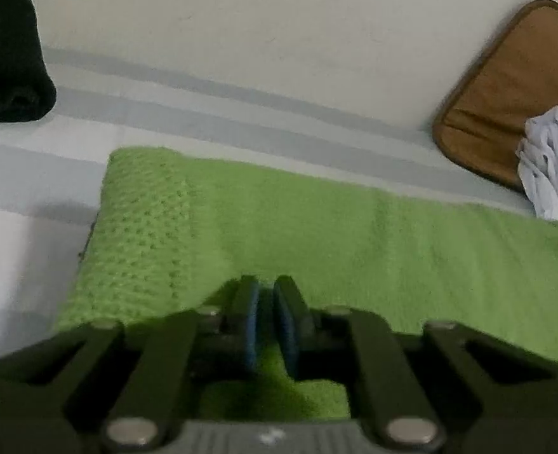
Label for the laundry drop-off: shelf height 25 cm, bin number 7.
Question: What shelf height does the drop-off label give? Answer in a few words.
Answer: 25 cm

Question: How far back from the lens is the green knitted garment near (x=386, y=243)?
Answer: Approximately 17.9 cm

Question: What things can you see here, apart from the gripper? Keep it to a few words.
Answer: green knit, black fabric, brown padded item, white cloth, striped sheet

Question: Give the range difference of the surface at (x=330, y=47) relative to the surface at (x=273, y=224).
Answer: Approximately 32.2 cm

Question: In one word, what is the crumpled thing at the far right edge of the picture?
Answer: Cloth

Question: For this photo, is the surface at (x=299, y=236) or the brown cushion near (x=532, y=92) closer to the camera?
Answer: The surface at (x=299, y=236)

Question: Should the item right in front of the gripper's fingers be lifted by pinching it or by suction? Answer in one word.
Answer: Pinching

